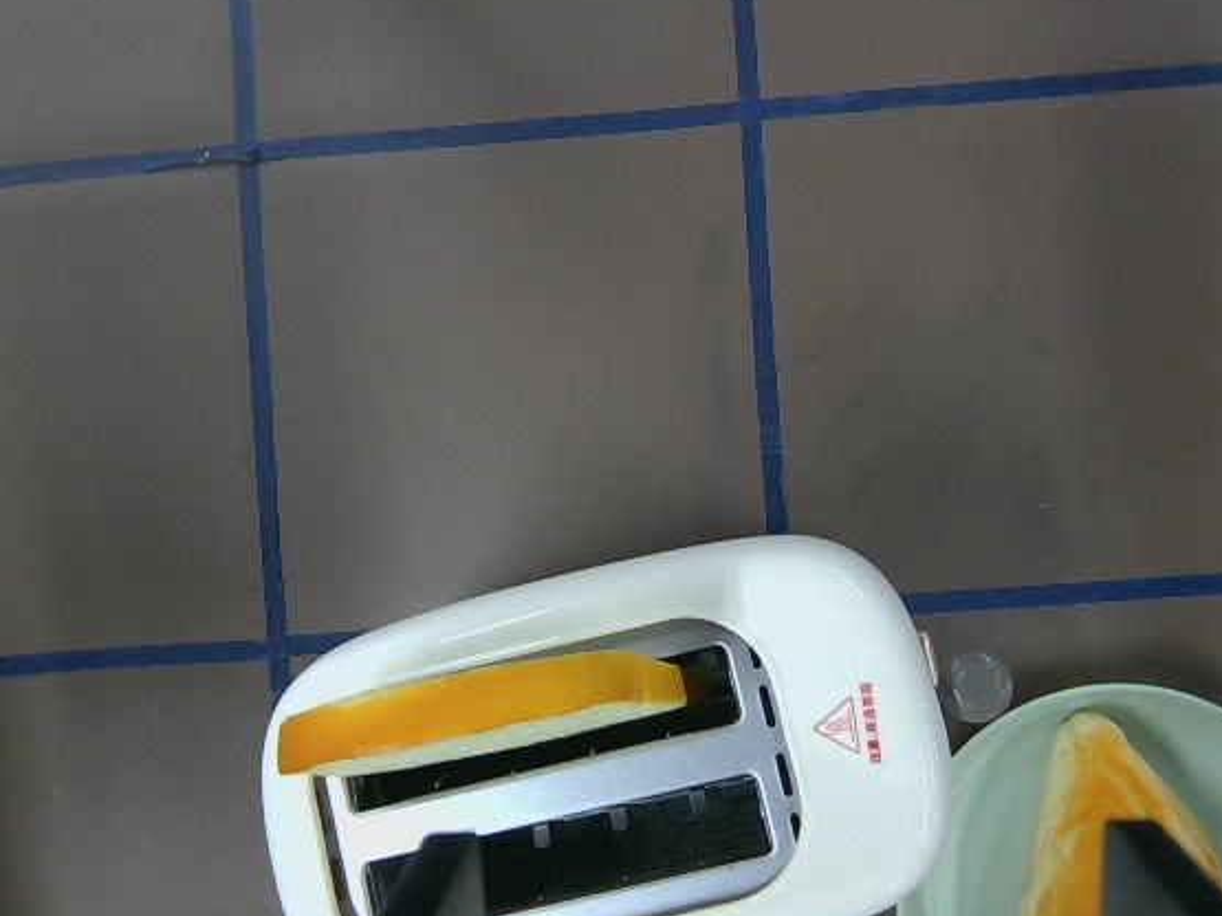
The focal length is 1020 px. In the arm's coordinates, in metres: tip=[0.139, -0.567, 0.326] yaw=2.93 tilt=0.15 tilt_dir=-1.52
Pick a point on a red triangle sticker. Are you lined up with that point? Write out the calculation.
Red triangle sticker: pixel (839, 725)
Where the gripper would land: (770, 689)
Gap right in the image ~ 0.021 m
Gap up in the image ~ -0.012 m
Image right, in the arm's axes = (cos(yaw), sin(yaw)) = (cos(2.93), sin(2.93)) = (-0.978, 0.210)
Image up, in the arm's axes = (-sin(yaw), cos(yaw)) = (-0.210, -0.978)
Move = gap right * image right + gap up * image up = 0.021 * (-0.978, 0.210) + (-0.012) * (-0.210, -0.978) = (-0.018, 0.016) m
New position = tip + move = (0.139, -0.567) + (-0.018, 0.016) = (0.121, -0.551) m
Distance to move = sqrt((-0.018)**2 + 0.016**2) = 0.024 m
Lined up (within 0.02 m)? 0.024 >= 0.02, so no
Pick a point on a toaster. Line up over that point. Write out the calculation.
Toaster: pixel (751, 820)
Where the gripper would land: (770, 689)
Gap right in the image ~ -0.008 m
Gap up in the image ~ -0.046 m
Image right, in the arm's axes = (cos(yaw), sin(yaw)) = (cos(2.93), sin(2.93)) = (-0.978, 0.210)
Image up, in the arm's axes = (-sin(yaw), cos(yaw)) = (-0.210, -0.978)
Move = gap right * image right + gap up * image up = -0.008 * (-0.978, 0.210) + (-0.046) * (-0.210, -0.978) = (0.017, 0.043) m
New position = tip + move = (0.139, -0.567) + (0.017, 0.043) = (0.156, -0.524) m
Distance to move = sqrt(0.017**2 + 0.043**2) = 0.046 m
Lined up to begin with (within 0.02 m)? 0.046 >= 0.02, so no
